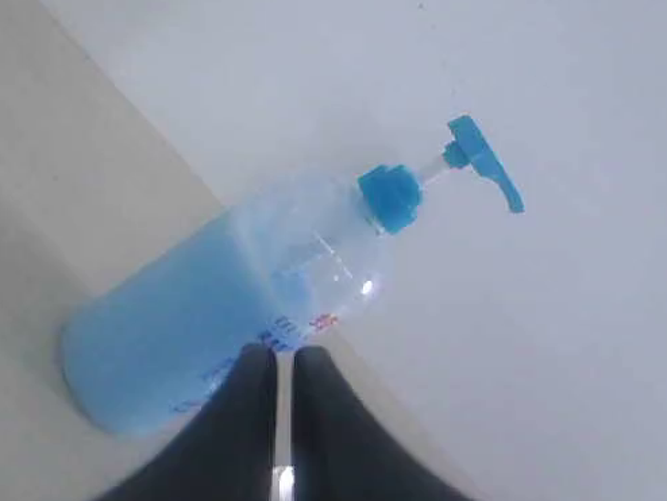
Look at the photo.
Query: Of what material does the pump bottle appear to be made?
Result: Clear plastic
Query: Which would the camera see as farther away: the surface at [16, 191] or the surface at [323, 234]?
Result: surface at [16, 191]
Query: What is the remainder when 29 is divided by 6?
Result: Five
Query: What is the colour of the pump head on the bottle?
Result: Blue
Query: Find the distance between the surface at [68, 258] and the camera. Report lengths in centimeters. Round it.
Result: 44
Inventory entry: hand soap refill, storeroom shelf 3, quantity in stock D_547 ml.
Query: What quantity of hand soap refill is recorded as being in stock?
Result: D_547 ml
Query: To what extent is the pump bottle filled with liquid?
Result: The bottle is partly filled with liquid.
